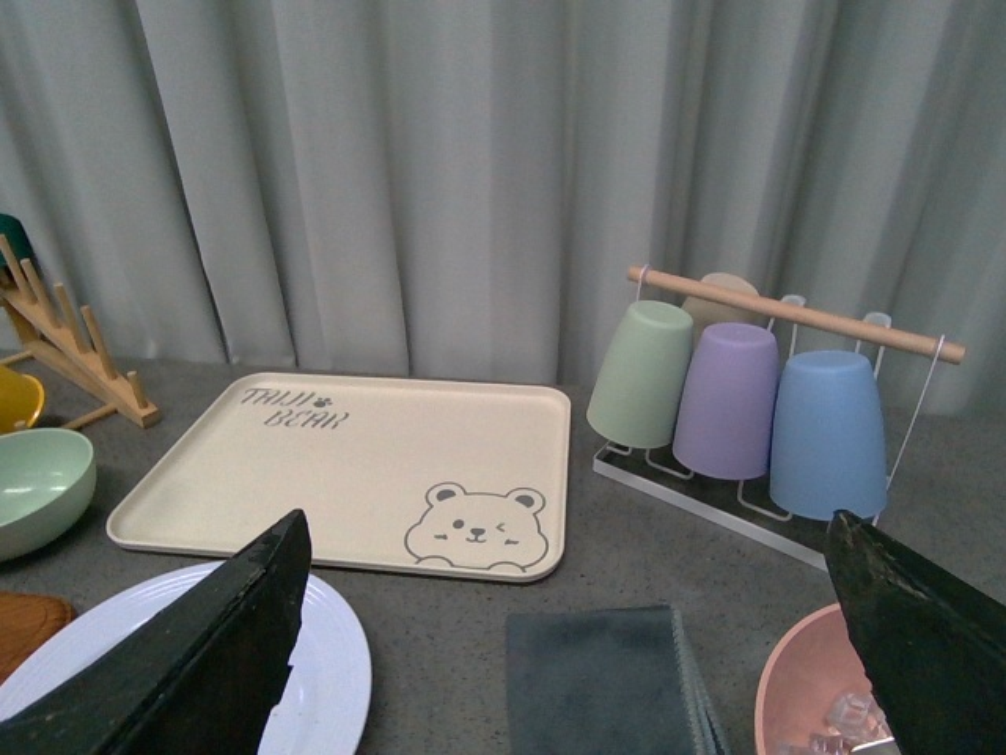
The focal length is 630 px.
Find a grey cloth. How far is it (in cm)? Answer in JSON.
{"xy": [605, 685], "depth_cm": 38.1}
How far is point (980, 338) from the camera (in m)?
0.637
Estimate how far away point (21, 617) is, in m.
0.432
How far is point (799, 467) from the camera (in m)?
0.436
